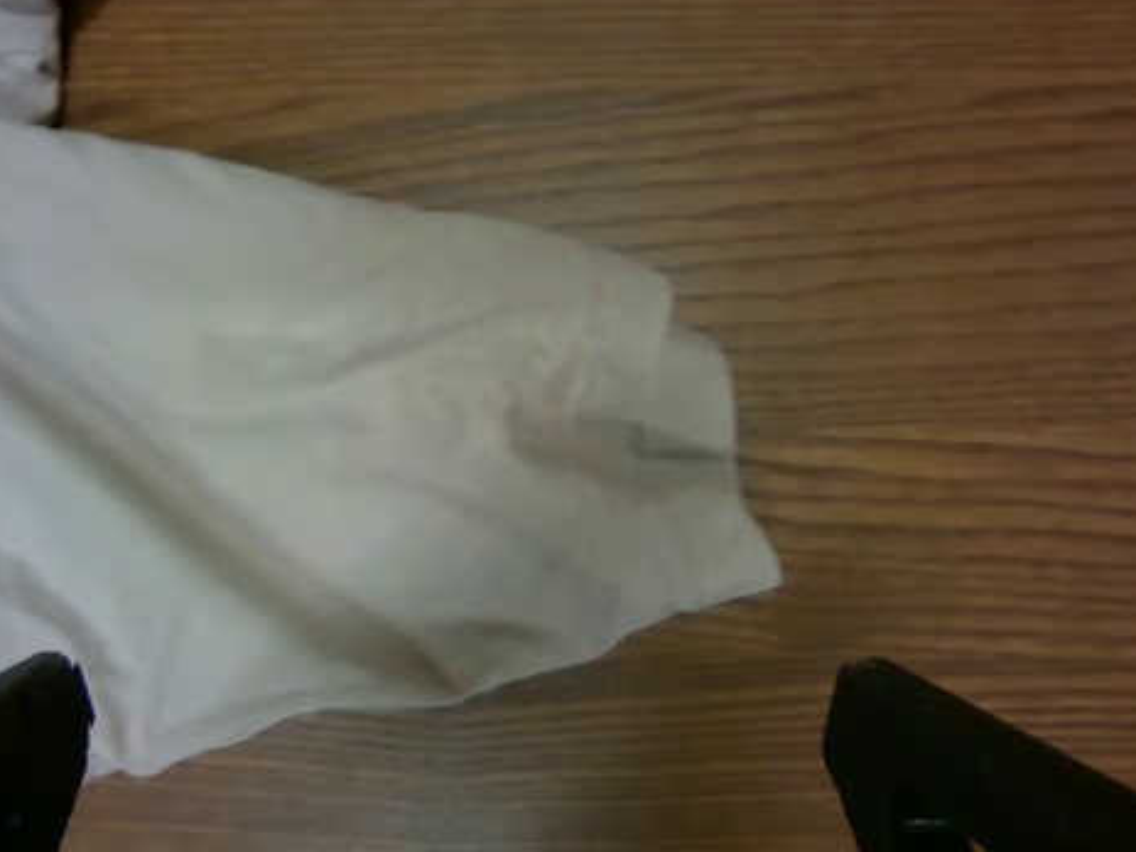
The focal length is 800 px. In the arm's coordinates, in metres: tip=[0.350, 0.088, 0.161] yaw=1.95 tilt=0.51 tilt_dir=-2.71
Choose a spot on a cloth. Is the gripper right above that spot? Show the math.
Cloth: pixel (165, 413)
Spot straight below the gripper: (473, 555)
Gap right in the picture: about -0.108 m
Gap up in the picture: about 0.046 m
Picture right, in the arm's axes = (cos(yaw), sin(yaw)) = (cos(1.95), sin(1.95)) = (-0.370, 0.929)
Picture up, in the arm's axes = (-sin(yaw), cos(yaw)) = (-0.929, -0.370)
Move = gap right * picture right + gap up * picture up = -0.108 * (-0.370, 0.929) + 0.046 * (-0.929, -0.370) = (-0.003, -0.117) m
Goal = tip + move = (0.350, 0.088) + (-0.003, -0.117) = (0.347, -0.029) m
Distance to move = sqrt((-0.003)^2 + (-0.117)^2) = 0.117 m
Lined up (within 0.02 m)? 0.117 >= 0.02, so no
